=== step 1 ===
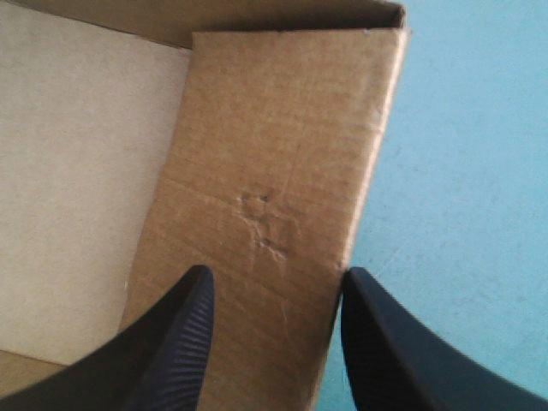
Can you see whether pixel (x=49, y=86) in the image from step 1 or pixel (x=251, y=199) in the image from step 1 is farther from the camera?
pixel (x=49, y=86) in the image from step 1
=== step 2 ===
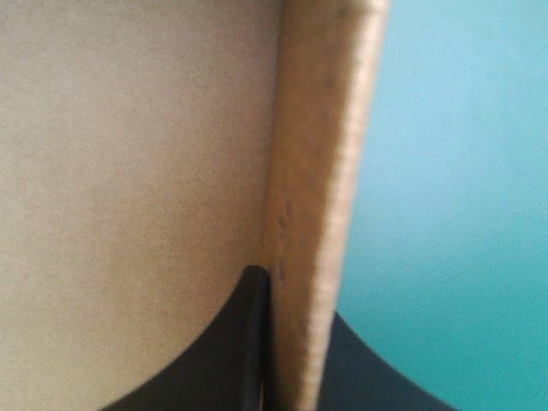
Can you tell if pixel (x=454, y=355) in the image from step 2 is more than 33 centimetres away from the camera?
no
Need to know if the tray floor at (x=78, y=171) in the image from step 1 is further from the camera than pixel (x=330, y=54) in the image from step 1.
yes
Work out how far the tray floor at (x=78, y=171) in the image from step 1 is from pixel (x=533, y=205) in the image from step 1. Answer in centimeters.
23.7 centimetres
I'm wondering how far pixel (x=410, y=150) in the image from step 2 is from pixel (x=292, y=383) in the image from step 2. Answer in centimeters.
12.3 centimetres
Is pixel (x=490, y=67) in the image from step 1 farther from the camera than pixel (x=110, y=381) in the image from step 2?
yes
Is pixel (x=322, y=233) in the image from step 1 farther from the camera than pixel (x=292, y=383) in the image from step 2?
yes
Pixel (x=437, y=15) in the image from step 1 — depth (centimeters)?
22.4 centimetres
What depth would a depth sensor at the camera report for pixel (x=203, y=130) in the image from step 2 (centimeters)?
14.9 centimetres
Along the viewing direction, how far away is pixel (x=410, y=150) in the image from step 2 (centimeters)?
17.3 centimetres
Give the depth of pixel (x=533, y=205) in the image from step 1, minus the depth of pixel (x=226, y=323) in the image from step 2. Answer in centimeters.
13.6 centimetres
